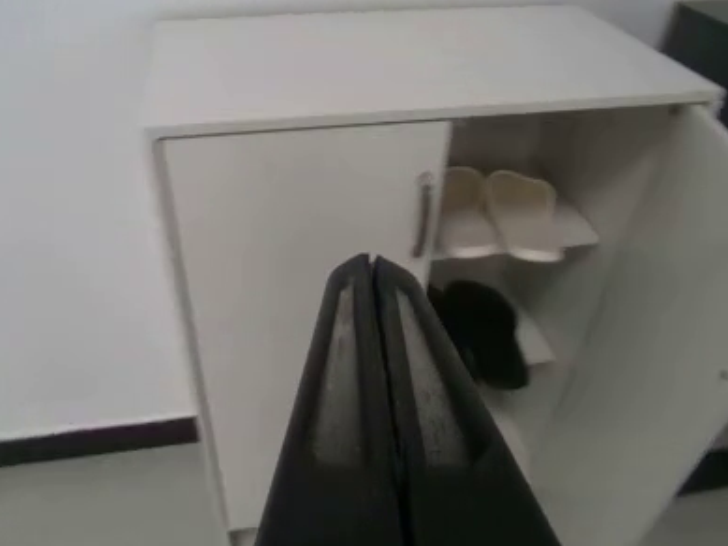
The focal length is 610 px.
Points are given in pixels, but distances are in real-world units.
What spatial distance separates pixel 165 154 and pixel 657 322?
0.49m

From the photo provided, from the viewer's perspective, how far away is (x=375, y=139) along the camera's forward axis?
474mm

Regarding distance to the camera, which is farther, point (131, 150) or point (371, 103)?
point (131, 150)

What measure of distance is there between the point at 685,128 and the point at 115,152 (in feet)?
1.89

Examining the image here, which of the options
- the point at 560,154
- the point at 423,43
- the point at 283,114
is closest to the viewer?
the point at 283,114

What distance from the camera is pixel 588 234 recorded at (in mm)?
701

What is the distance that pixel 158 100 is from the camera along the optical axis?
1.471 feet

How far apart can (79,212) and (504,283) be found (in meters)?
0.60

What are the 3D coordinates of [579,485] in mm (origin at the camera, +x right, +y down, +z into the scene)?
(275, 272, 791)

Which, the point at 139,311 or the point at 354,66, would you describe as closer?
the point at 354,66

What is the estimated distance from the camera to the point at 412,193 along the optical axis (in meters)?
0.52

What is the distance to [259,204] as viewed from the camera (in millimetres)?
479

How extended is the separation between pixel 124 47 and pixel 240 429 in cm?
41.7

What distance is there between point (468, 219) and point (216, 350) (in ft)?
1.00

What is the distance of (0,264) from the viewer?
0.74 meters

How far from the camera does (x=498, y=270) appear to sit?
93.5 centimetres

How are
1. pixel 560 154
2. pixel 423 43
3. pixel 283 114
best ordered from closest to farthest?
1. pixel 283 114
2. pixel 423 43
3. pixel 560 154

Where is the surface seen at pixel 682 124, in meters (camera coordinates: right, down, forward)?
(0.274, -0.128, 0.555)

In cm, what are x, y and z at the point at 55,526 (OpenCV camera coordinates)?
(-47.6, 39.1, 89.7)

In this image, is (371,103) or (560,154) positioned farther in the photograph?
(560,154)

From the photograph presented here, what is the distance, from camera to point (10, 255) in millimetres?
737

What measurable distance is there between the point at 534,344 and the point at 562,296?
8.8 cm

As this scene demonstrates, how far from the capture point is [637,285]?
2.116 ft
